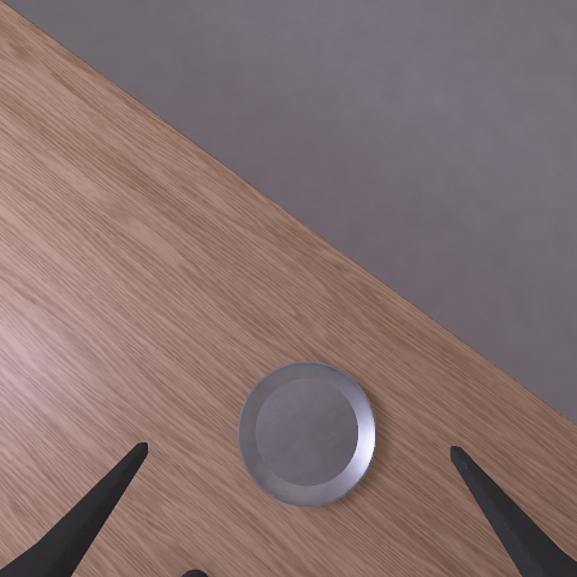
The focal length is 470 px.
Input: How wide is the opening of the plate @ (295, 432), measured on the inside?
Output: Around 13.5 centimetres.
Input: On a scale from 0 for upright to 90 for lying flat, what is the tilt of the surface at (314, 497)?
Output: Around 62°.
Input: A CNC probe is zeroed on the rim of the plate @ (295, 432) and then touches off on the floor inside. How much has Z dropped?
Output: Around 0.8 centimetres.
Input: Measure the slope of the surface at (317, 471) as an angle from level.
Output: Around 0°.
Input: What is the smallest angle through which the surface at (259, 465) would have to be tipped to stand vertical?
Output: Around 66°.
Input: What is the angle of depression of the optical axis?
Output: Around 76°.
